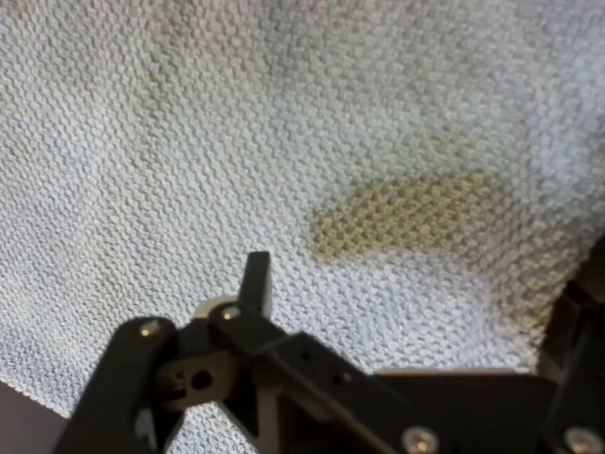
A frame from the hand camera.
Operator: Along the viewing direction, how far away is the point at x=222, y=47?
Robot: 176 millimetres
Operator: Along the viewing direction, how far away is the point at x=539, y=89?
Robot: 143 millimetres
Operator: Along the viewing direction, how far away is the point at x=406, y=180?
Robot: 165 millimetres
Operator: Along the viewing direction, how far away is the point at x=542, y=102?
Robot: 144 millimetres
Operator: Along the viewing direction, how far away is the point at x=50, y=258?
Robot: 244 millimetres
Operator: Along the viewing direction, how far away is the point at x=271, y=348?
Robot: 95 millimetres
